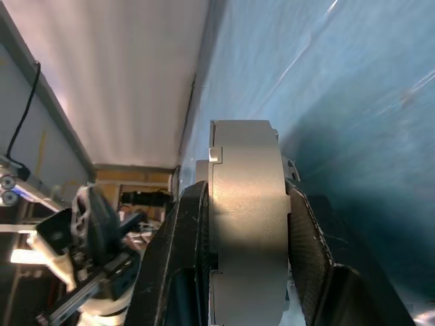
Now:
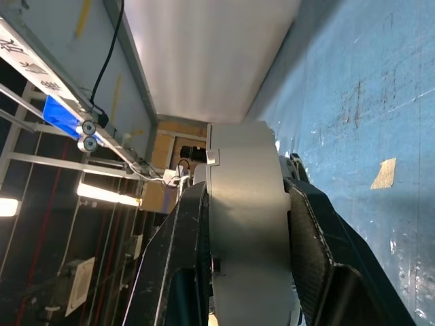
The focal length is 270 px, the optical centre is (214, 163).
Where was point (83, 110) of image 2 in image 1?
[1, 166]
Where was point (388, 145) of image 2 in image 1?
hidden
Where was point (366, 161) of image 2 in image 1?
hidden
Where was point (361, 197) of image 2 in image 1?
hidden
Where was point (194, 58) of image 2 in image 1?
[119, 109]
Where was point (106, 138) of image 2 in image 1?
[31, 191]
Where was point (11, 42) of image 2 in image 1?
out of view
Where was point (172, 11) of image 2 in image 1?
[90, 70]
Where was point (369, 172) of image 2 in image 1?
hidden
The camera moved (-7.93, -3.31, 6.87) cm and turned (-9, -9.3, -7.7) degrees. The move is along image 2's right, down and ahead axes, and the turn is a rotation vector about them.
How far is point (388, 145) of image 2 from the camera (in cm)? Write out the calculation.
Same point in image 1: hidden, so can't triangulate
Depth by eye ≈ 23.2 cm
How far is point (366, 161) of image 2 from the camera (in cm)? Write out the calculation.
Same point in image 1: hidden, so can't triangulate
Depth by eye ≈ 25.9 cm
